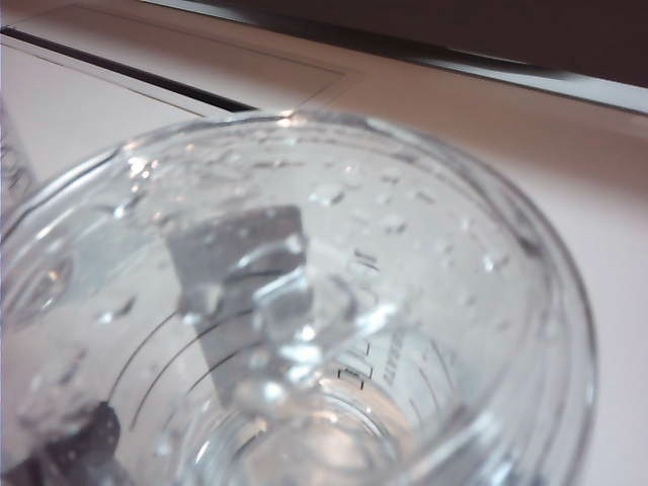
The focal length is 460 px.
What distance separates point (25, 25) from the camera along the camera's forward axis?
1.673 feet

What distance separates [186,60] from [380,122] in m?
0.21

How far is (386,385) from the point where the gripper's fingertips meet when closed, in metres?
0.10

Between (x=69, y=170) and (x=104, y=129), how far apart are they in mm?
55

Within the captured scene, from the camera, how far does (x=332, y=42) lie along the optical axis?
1.418 ft

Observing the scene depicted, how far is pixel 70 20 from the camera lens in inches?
20.33

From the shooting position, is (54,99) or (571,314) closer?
(571,314)

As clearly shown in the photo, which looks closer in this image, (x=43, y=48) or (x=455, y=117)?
(x=455, y=117)

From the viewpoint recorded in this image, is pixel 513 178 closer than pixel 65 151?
Yes

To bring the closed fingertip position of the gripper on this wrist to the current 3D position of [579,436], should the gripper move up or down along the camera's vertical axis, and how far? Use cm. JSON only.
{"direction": "down", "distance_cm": 3.0}

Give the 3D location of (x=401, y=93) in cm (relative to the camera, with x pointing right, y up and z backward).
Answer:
(5.5, 11.4, -35.4)

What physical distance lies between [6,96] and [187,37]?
17.2 cm

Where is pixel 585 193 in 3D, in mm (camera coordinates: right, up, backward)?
(142, 26, -256)

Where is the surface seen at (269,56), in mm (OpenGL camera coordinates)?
(-54, 168, -419)

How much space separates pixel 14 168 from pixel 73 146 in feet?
0.12

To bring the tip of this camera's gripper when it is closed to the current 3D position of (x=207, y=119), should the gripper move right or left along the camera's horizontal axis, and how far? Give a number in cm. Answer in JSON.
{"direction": "left", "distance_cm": 7.7}

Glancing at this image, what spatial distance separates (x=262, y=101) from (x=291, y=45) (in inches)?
4.55

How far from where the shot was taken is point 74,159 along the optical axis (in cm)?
29.8

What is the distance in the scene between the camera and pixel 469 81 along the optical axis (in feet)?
1.20

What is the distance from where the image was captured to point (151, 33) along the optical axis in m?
0.47

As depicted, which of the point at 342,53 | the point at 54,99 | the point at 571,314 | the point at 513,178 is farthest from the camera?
the point at 342,53

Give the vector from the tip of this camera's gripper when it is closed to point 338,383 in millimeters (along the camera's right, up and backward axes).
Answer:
(12, -20, -90)

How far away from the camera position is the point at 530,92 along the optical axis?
1.144ft

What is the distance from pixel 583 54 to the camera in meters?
0.31

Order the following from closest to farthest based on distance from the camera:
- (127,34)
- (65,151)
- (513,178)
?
1. (513,178)
2. (65,151)
3. (127,34)

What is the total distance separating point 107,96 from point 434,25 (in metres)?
0.26

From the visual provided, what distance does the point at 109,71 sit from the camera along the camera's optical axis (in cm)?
40.7
